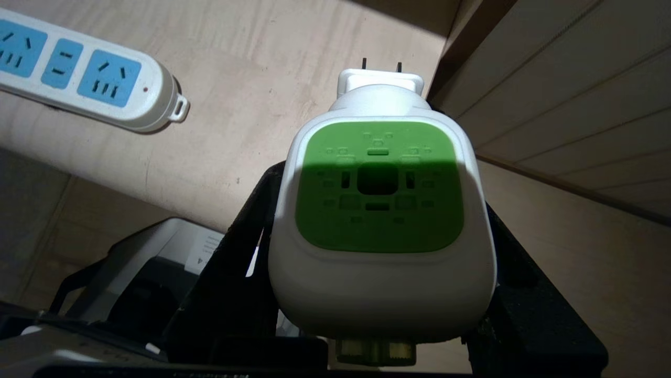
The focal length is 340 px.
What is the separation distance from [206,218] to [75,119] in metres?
0.12

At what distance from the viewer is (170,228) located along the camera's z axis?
0.73m

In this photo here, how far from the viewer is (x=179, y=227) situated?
2.407ft

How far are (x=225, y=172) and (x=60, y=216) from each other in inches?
39.96

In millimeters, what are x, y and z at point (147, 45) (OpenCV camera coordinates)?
(-150, -114, 264)

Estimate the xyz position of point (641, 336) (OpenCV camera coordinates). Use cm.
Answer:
(85.0, 40.7, 93.8)

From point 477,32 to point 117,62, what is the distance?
298 millimetres

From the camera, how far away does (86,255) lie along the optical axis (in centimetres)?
95.1

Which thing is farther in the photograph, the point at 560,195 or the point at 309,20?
the point at 560,195

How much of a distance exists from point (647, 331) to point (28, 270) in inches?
68.69

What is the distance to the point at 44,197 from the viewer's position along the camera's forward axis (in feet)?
3.18

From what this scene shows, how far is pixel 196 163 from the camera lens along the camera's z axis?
0.25m

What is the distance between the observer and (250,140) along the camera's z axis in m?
0.26

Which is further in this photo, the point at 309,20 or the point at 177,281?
the point at 177,281

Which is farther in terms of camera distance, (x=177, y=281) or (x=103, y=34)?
(x=177, y=281)

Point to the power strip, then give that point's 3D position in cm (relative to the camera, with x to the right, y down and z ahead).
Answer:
(78, 73), at (-18.3, -8.2, 23.6)

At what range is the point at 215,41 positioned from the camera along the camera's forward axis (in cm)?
26.6

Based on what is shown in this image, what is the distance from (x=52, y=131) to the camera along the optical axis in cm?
25.1
